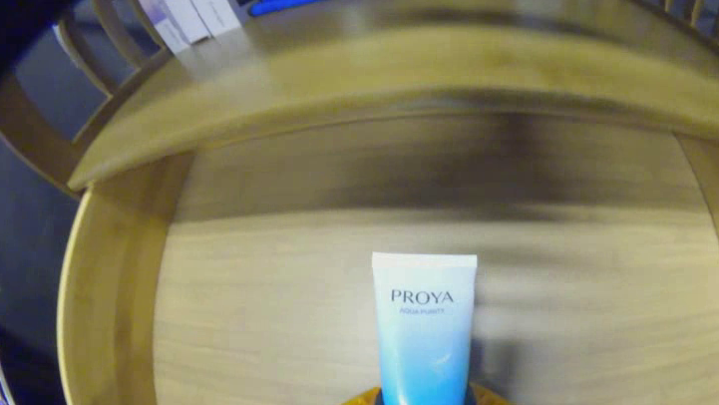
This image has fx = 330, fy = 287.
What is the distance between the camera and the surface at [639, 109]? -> 9.8 cm
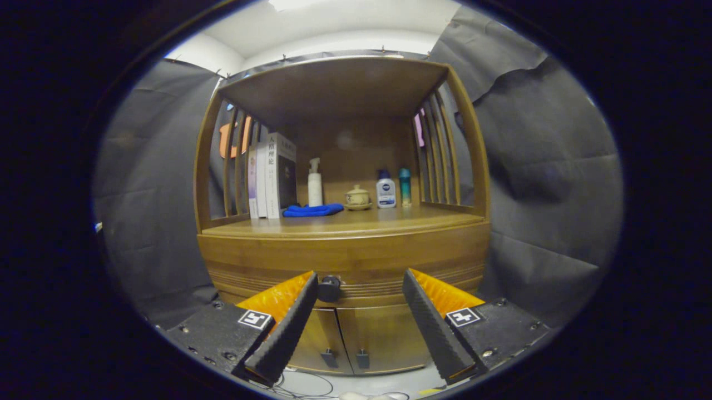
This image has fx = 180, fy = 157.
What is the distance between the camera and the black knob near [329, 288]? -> 21.0 cm
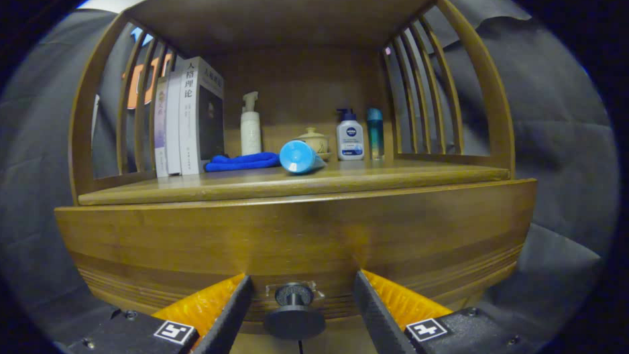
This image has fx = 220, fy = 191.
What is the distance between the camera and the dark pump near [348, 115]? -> 49.8 cm
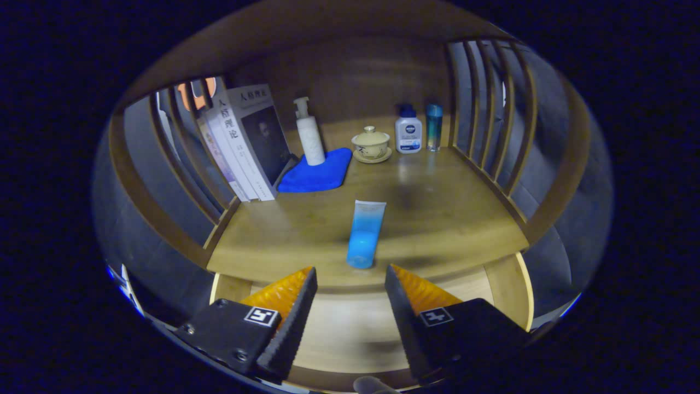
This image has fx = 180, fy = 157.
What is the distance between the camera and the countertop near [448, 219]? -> 24.4 cm
